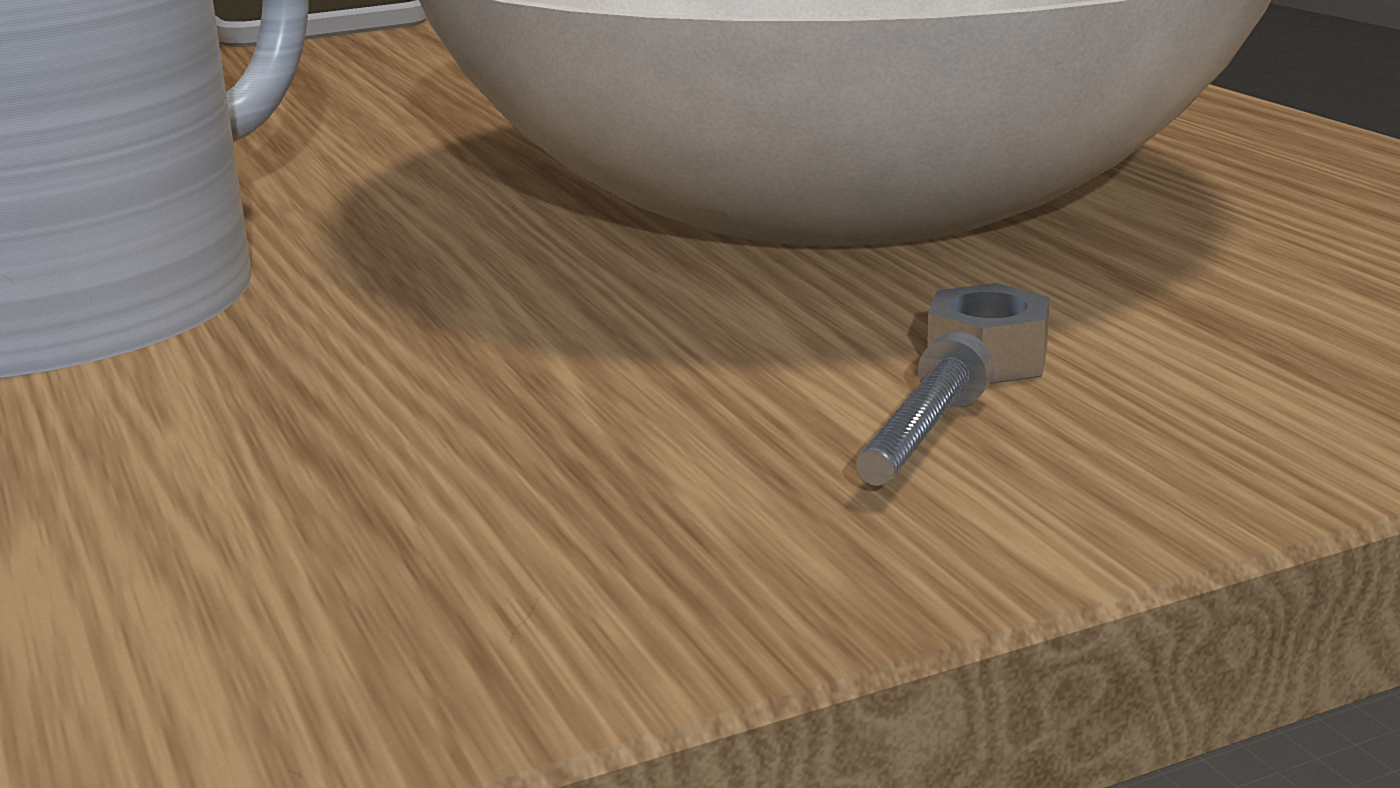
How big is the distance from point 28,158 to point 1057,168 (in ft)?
0.60

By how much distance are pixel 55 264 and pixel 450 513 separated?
0.10m

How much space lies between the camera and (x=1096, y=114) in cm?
31.0

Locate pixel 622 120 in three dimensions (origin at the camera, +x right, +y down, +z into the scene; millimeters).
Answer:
(-14, -50, 311)

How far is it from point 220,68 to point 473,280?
0.06m

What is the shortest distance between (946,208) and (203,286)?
0.14 metres

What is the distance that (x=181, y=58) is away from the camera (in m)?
0.31

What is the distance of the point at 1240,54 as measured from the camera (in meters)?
3.54

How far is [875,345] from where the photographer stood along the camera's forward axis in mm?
301

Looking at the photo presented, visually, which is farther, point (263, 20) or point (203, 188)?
point (263, 20)

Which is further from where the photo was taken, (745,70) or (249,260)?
(249,260)

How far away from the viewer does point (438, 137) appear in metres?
0.44

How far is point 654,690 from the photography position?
7.99 inches

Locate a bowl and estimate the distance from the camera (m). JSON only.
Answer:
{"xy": [841, 101], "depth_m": 0.293}

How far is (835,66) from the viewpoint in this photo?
288 millimetres

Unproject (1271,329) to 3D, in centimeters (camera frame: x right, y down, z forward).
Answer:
(10.1, -1.1, 30.2)

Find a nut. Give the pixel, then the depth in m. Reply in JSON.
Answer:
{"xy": [997, 325], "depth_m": 0.280}

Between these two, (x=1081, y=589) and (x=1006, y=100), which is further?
(x=1006, y=100)

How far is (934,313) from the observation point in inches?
11.25
